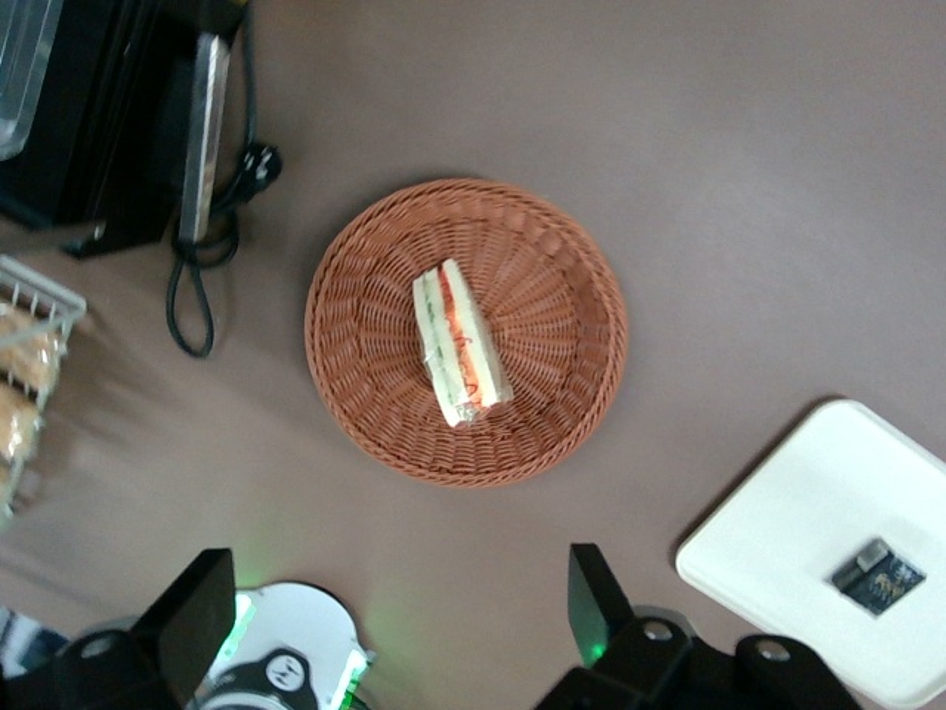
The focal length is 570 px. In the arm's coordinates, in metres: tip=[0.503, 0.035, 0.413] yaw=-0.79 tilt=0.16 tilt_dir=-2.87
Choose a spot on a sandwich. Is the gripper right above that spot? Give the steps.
Sandwich: at (458, 343)
Going straight down, the gripper lands at: (493, 291)
Offset right in the image ≈ -0.026 m
Offset up in the image ≈ -0.032 m
Image right, in the arm's axes = (cos(yaw), sin(yaw)) = (cos(-0.79), sin(-0.79)) = (0.704, -0.710)
Image up, in the arm's axes = (-sin(yaw), cos(yaw)) = (0.710, 0.704)
Move = offset right * image right + offset up * image up = -0.026 * (0.704, -0.710) + (-0.032) * (0.710, 0.704) = (-0.041, -0.004) m
Goal = tip + move = (0.503, 0.035) + (-0.041, -0.004) = (0.462, 0.031) m
Length of the move = sqrt((-0.041)^2 + (-0.004)^2) = 0.041 m
Lined up (within 0.02 m)? 0.041 >= 0.02, so no
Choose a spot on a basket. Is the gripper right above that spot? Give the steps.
Basket: at (355, 385)
Going straight down, the gripper lands at: (493, 291)
Offset right in the image ≈ -0.138 m
Offset up in the image ≈ -0.094 m
Image right, in the arm's axes = (cos(yaw), sin(yaw)) = (cos(-0.79), sin(-0.79)) = (0.704, -0.710)
Image up, in the arm's axes = (-sin(yaw), cos(yaw)) = (0.710, 0.704)
Move = offset right * image right + offset up * image up = -0.138 * (0.704, -0.710) + (-0.094) * (0.710, 0.704) = (-0.164, 0.032) m
Goal = tip + move = (0.503, 0.035) + (-0.164, 0.032) = (0.339, 0.067) m
Length of the move = sqrt((-0.164)^2 + 0.032^2) = 0.167 m
Lined up (within 0.02 m)? 0.167 >= 0.02, so no
